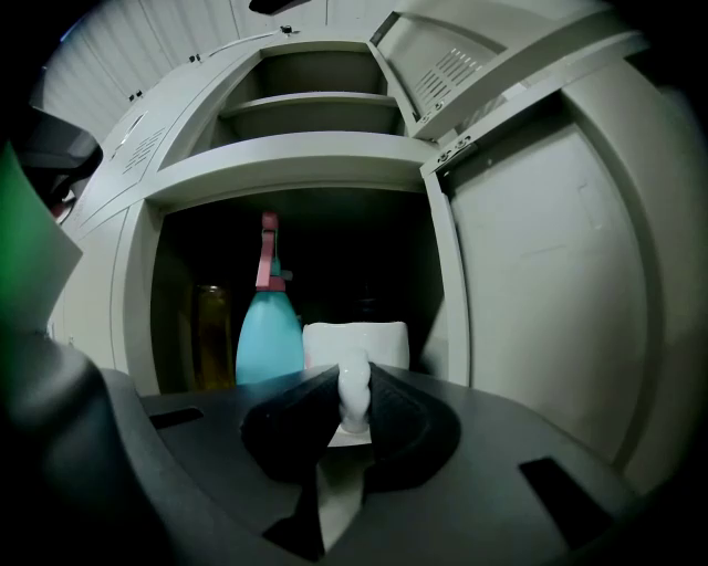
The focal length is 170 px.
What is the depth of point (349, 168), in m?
0.105
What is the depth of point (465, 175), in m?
0.086
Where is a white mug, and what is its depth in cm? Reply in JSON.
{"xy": [384, 341], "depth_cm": 12.2}
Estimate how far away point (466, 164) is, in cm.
8.3
